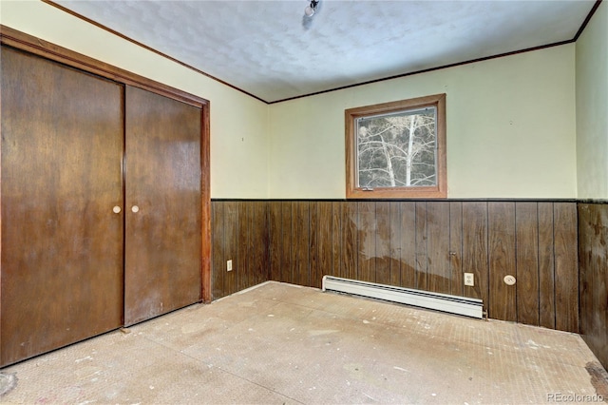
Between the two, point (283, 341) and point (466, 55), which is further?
point (466, 55)

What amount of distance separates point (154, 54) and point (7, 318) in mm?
2024

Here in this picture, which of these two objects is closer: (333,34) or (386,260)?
(333,34)

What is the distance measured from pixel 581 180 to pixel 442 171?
3.02ft

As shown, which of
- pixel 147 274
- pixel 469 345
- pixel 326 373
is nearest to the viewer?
pixel 326 373

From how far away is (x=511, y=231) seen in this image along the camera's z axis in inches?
93.7

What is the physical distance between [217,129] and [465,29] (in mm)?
2222

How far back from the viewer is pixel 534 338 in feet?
6.84

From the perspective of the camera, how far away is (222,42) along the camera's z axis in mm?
2246

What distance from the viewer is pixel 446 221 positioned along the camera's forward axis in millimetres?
2623

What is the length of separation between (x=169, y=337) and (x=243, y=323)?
1.76 ft

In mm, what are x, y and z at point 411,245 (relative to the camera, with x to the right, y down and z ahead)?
(1006, 403, 2764)

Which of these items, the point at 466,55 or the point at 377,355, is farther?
the point at 466,55

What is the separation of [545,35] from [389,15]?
119cm

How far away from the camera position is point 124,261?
223 cm

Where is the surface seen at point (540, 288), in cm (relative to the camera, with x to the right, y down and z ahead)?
(182, 66, 228)

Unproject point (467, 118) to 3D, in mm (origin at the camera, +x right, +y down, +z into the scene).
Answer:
(1407, -722, 2543)

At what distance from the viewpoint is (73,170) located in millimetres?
1956

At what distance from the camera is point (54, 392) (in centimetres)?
150

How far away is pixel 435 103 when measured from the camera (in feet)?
8.82

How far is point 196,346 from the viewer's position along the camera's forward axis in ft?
6.48

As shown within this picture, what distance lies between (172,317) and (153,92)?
186 cm

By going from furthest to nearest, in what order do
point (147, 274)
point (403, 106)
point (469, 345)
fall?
point (403, 106) > point (147, 274) > point (469, 345)
